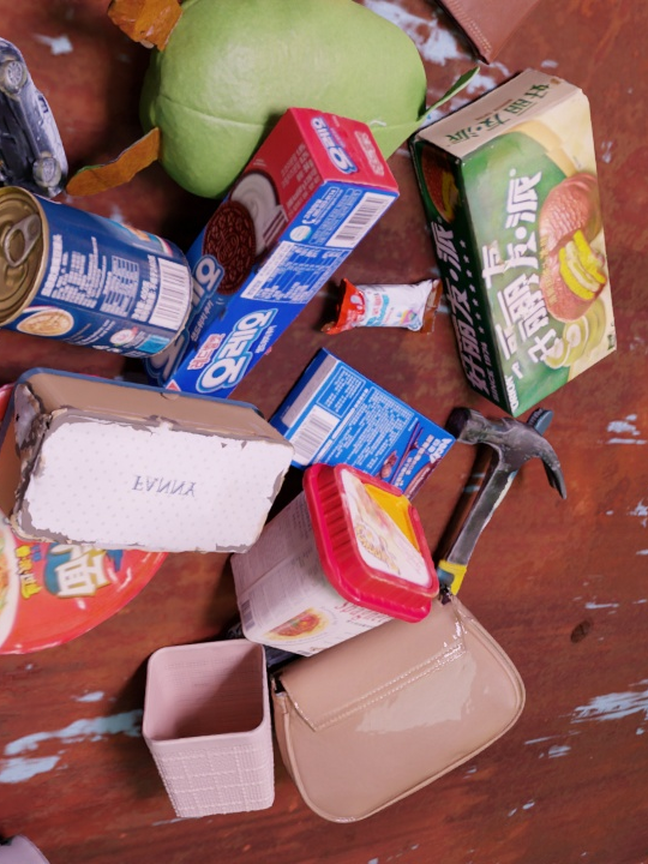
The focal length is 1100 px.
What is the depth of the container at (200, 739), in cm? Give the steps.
Opposite edges: (205, 642), (205, 816)
Real size ≈ 13.5 cm
Apparent size = 816 − 642 = 174 px
Distance = focal length × real size ÷ apparent size = 1100 × 13.5 ÷ 174 = 85.3 cm
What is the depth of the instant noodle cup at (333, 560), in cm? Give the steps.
Opposite edges: (231, 568), (435, 568)
Real size ≈ 15.2 cm
Apparent size = 435 − 231 = 204 px
Distance = focal length × real size ÷ apparent size = 1100 × 15.2 ÷ 204 = 82.0 cm
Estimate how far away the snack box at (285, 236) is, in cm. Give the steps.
Opposite edges: (364, 123), (165, 388)
Real size ≈ 19.5 cm
Apparent size = √((364 − 165)² + (388 − 123)²) = 331 px
Distance = focal length × real size ÷ apparent size = 1100 × 19.5 ÷ 331 = 64.8 cm
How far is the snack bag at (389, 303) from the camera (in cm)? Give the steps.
Opposite edges: (322, 330), (441, 283)
Real size ≈ 9.4 cm
Apparent size = √((441 − 322)² + (330 − 283)²) = 128 px
Distance = focal length × real size ÷ apparent size = 1100 × 9.4 ÷ 128 = 80.8 cm
